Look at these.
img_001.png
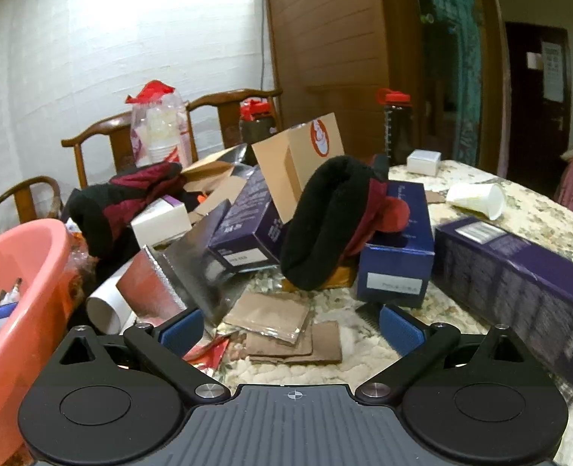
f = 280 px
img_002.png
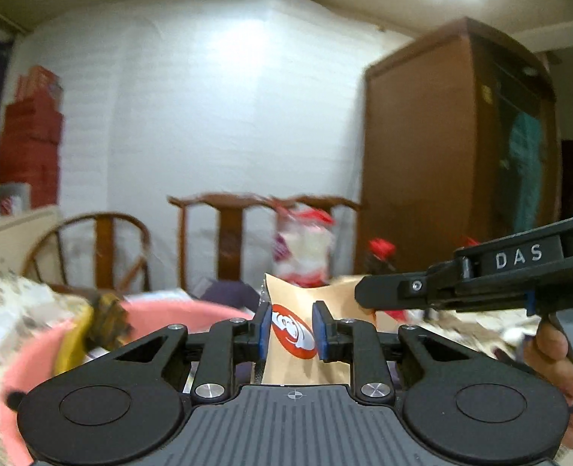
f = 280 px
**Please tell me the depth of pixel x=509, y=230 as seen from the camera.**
100.2 cm.

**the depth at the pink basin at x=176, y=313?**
39.8 cm.

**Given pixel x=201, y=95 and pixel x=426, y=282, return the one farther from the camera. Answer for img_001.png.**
Pixel x=201, y=95.

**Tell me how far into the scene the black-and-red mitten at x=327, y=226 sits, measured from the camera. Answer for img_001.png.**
20.4 cm.

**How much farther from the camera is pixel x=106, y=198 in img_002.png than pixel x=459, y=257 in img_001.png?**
112.8 cm.

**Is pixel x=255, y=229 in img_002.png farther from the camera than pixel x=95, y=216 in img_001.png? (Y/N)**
Y.

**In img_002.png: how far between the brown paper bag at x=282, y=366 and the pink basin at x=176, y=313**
32.3 cm.

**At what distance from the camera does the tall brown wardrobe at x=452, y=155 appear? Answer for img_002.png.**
94.2 cm.

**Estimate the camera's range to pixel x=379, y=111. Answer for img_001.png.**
82.7 cm.

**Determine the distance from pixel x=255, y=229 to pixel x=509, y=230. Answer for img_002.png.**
129.7 cm.

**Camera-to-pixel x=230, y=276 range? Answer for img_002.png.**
112.0 cm.

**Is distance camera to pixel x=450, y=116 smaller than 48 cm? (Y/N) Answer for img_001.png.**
N.

